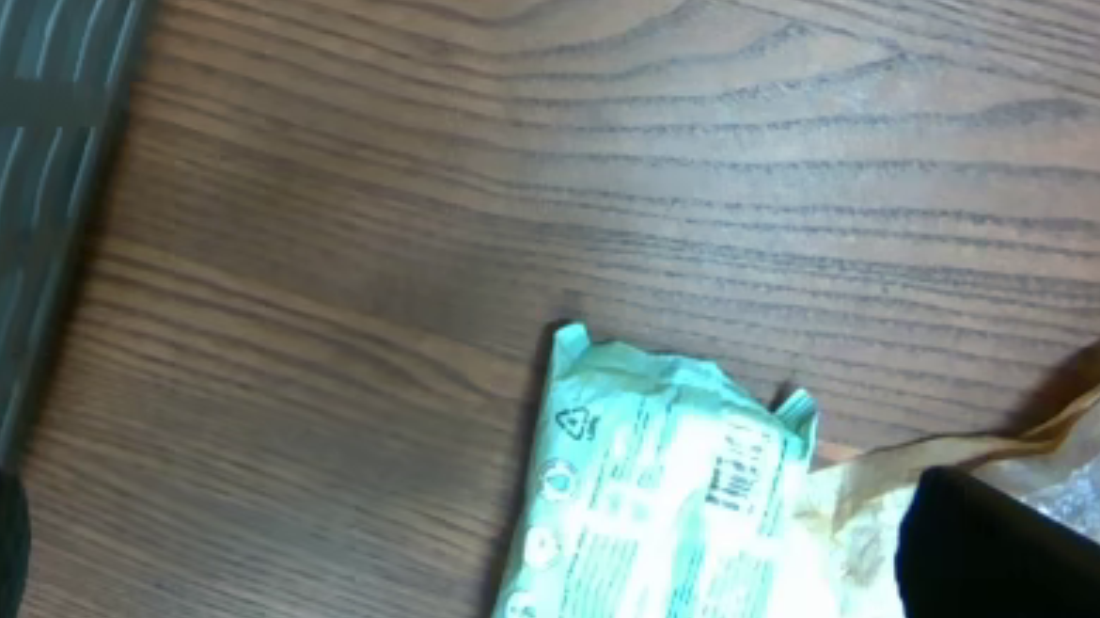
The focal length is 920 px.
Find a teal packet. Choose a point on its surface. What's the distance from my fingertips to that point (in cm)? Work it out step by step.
Where the fingertips would meet: at (439, 509), depth ~ 9.5 cm
Teal packet: at (667, 469), depth ~ 25.7 cm
Ahead = object depth - fingertip depth = 25.7 - 9.5 = 16.2 cm
Right of the fingertips ~ 6.2 cm
Down from the fingertips ~ 4.6 cm
Straight-line distance = sqrt(ahead**2 + right**2 + down**2) = sqrt(16.2**2 + 6.2**2 + 4.6**2) = 17.9 cm
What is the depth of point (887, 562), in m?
0.25
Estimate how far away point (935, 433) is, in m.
0.28
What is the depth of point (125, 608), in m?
0.29
